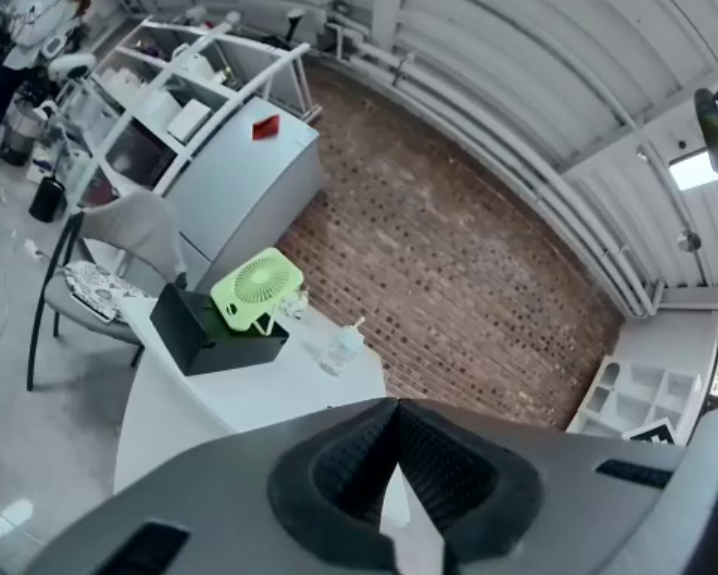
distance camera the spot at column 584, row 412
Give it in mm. About 1368 mm
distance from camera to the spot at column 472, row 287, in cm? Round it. About 164 cm
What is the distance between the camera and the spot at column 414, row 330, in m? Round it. About 1.63 m
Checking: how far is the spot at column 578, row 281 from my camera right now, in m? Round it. About 1.62 m
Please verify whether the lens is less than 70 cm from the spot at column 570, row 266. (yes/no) No
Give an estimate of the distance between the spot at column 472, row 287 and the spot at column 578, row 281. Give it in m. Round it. About 1.27 m
